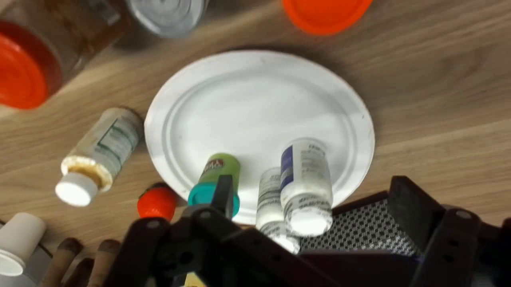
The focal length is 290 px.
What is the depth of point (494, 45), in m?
0.221
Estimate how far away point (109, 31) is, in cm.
19.9
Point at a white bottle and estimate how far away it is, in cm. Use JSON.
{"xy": [91, 166], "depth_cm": 23.3}
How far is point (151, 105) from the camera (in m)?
0.259
